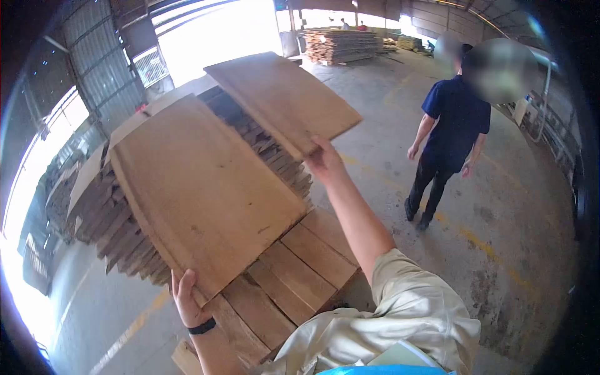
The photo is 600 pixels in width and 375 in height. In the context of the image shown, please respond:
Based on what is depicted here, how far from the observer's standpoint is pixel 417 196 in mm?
1548

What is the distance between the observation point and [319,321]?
428mm

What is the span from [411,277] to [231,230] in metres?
0.334

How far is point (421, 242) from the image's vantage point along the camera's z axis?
1600 mm

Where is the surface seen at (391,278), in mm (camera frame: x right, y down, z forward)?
(174, 144, 291)

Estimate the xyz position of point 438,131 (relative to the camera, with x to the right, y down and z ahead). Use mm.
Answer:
(1015, -467, 1019)

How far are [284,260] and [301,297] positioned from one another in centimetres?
25.2

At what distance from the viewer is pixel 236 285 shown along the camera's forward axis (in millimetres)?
1076

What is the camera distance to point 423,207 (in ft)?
5.114

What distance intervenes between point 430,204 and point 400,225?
1.264 ft

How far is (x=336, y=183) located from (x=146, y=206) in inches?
17.08

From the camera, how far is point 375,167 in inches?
91.70

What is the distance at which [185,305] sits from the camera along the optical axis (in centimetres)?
27.1

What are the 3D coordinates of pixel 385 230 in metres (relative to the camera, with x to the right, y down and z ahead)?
(0.207, 0.074, 0.400)

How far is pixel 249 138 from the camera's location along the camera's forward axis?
0.701 meters

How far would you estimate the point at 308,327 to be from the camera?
42.5 cm
